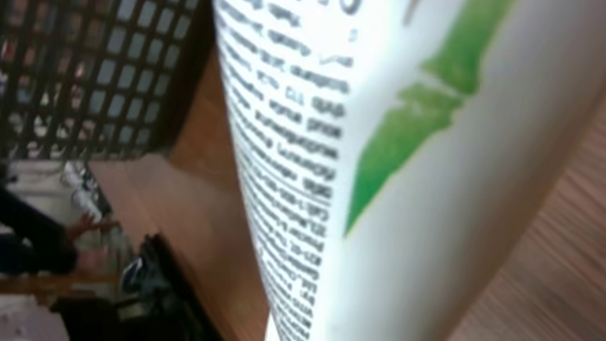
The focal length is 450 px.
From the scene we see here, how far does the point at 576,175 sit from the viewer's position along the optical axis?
29.1 cm

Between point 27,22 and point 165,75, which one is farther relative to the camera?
point 165,75

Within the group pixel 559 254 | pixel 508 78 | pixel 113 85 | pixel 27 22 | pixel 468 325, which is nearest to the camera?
pixel 508 78

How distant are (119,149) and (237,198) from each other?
0.547ft

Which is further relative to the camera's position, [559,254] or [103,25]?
[103,25]

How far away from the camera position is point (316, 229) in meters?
0.058

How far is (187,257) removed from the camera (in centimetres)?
58.8

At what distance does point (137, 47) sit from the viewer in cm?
52.5

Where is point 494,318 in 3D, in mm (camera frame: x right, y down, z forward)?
(142, 109, 316)

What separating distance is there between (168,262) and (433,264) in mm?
584

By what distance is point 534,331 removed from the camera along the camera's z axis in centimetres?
29.6

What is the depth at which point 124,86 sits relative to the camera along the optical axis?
536mm

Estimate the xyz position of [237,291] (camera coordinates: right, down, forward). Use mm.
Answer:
(-73, 139, 515)

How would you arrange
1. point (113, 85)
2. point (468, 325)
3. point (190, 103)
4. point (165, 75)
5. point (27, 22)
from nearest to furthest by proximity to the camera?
point (468, 325), point (27, 22), point (113, 85), point (165, 75), point (190, 103)

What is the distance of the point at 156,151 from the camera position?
667mm

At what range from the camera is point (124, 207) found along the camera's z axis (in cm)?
71.5

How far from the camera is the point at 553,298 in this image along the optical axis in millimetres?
290

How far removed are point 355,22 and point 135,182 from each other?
2.300 feet

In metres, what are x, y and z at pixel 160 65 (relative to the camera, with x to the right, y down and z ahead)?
(-0.167, -0.123, 0.554)

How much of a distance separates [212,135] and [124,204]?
0.235 m

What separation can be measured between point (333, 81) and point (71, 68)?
50.8 centimetres

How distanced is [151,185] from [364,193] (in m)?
0.650

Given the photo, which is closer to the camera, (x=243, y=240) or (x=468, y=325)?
(x=468, y=325)
